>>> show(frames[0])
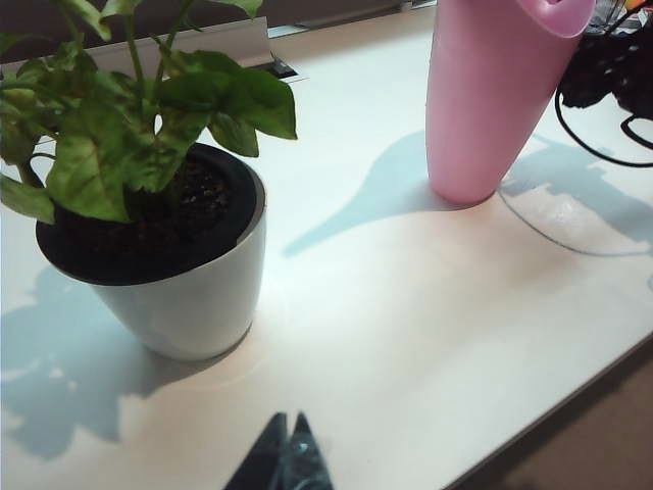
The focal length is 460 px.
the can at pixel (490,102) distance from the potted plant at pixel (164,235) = 27.8 centimeters.
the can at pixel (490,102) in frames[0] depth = 38.5 centimeters.
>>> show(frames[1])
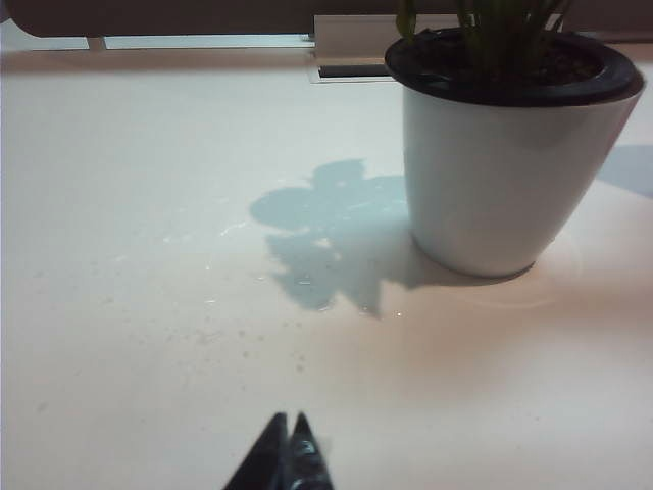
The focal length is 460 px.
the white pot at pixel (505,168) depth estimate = 24.0 centimeters.
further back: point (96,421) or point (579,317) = Point (579,317).
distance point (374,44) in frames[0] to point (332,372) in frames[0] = 64.0 centimeters.
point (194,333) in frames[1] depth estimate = 26.8 centimeters.
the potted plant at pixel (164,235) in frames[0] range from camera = 28.2 centimeters.
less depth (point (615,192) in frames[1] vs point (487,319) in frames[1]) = Point (487,319) in frames[1].
